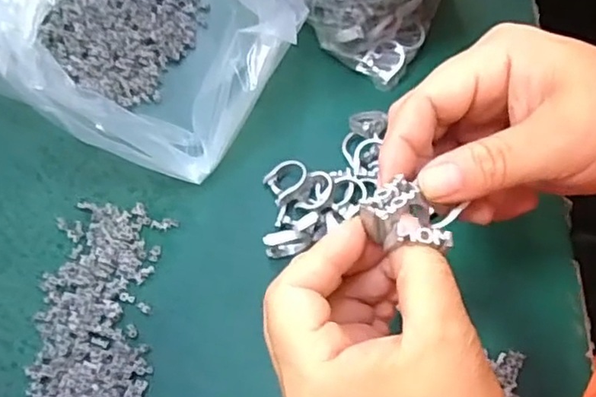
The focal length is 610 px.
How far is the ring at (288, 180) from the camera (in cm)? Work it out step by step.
Edge pixels: (288, 160), (288, 203)
Actual size ~ 2.4 cm
Size in pixels = 203 - 160 = 43 px
Depth = focal length * actual size / size in pixels = 610 * 2.4 / 43 = 34.0 cm
